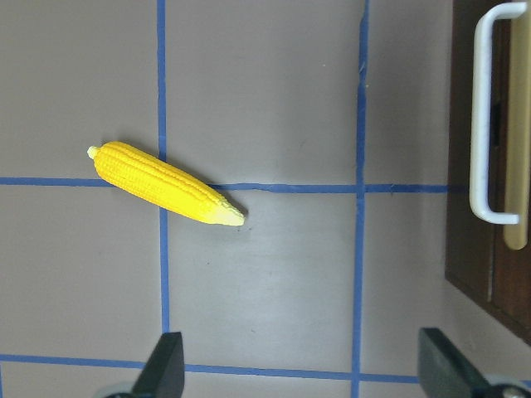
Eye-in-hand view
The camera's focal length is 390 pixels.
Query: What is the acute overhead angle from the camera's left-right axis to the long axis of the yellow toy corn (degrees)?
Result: 26
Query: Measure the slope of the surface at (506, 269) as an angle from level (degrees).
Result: 88
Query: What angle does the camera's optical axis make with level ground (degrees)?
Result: 80
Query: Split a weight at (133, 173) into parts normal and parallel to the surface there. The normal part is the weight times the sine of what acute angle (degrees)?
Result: 86
